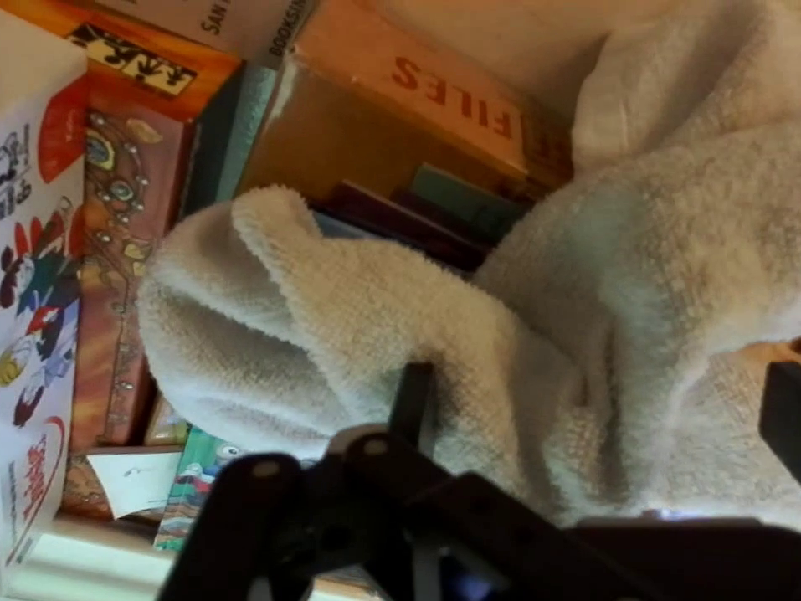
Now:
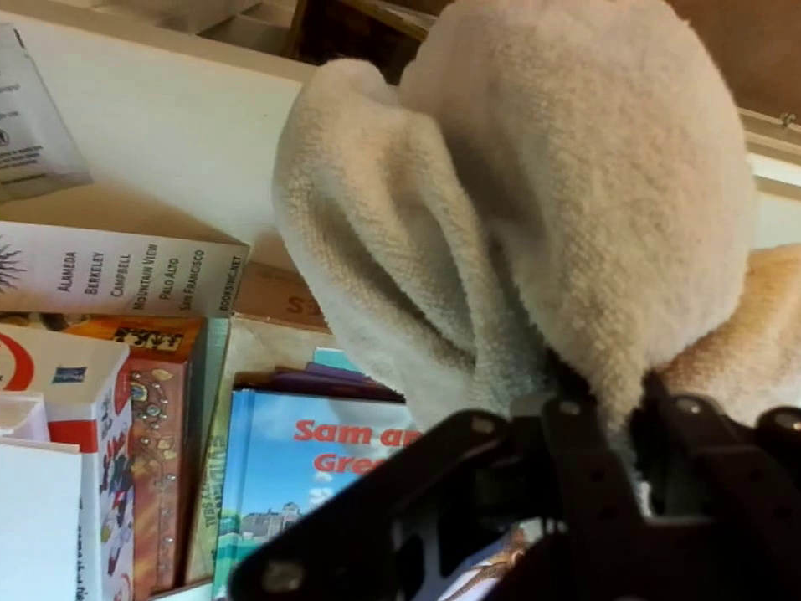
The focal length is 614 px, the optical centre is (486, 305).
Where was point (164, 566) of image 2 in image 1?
[117, 416]
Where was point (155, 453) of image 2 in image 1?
[118, 261]
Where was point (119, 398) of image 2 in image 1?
[52, 150]
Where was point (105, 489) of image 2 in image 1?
[5, 304]
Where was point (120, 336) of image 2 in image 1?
[81, 38]
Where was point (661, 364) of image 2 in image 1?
moved
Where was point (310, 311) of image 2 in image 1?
[429, 93]
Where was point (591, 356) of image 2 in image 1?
moved
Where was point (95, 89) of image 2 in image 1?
out of view
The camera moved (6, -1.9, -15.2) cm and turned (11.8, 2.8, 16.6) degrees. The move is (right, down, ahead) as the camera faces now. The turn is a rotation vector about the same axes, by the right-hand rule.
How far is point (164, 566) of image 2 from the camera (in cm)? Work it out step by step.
In image 1: (117, 416)
Lens distortion: small
Without the rotation = (117, 416) rotated by (-11.8, -2.8, -16.6) degrees = (115, 679)
Shift in y = 679 - 566 = 113 px
Pixels from centre = 679 - 305 = 374 px
Depth = (focal length * move down - pixels from centre * move ahead) / shift = (614 * (-1.9) - 374 * (-15.2)) / 113 = (-1166.6 - (-5684.8)) / 113 = 4518.2 / 113 = 40.0 cm
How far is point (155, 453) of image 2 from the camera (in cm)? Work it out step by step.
In image 1: (118, 261)
Lens distortion: small
Without the rotation = (118, 261) rotated by (-11.8, -2.8, -16.6) degrees = (88, 505)
Shift in x = 88 - 155 = -67 px
Pixels from centre = 88 - 486 = -398 px
Depth = (focal length * move right - pixels from centre * move ahead) / shift = (614 * 6 - (-398) * (-15.2)) / (-67) = (3684 - 6049.6) / (-67) = -2365.6 / (-67) = 35.3 cm
